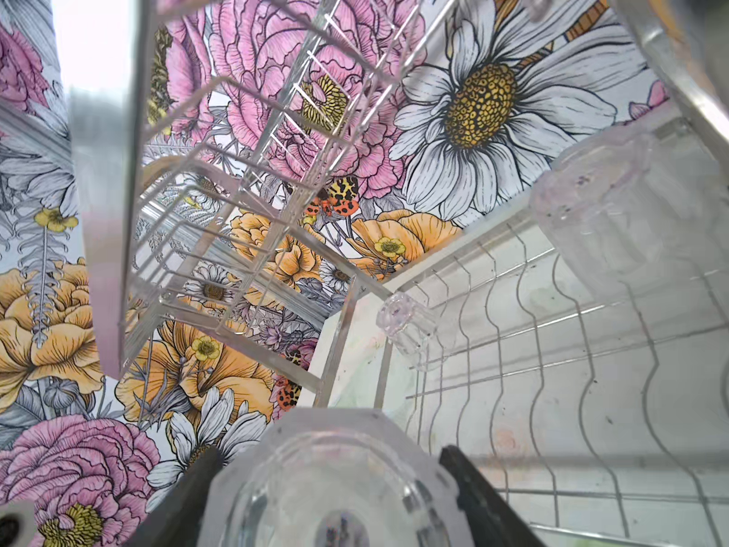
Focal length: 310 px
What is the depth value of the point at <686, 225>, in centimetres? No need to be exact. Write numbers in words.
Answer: nineteen centimetres
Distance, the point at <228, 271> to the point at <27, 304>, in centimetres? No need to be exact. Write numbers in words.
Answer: forty centimetres
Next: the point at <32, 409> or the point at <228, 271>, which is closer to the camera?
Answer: the point at <32, 409>
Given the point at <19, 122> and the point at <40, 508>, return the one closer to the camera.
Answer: the point at <40, 508>
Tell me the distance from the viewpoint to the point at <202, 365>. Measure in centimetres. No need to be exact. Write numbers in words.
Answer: sixty-eight centimetres
